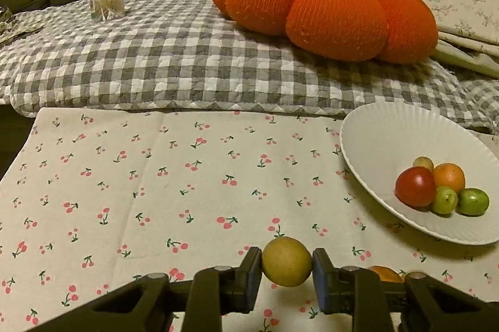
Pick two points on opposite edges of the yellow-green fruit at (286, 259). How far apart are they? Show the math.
True size ≈ 2.4 cm
Edges: (286, 237), (286, 286)
Size in pixels = 286 - 237 = 49 px
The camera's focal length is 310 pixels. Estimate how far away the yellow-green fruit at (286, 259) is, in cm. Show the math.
Distance from the camera = focal length * true size / size in pixels = 310 * 2.4 / 49 = 15.2 cm
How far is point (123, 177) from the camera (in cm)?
26.7
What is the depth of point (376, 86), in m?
0.390
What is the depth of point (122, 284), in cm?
19.6
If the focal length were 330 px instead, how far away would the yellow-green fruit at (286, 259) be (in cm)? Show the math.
Distance from the camera = focal length * true size / size in pixels = 330 * 2.4 / 49 = 16.2 cm
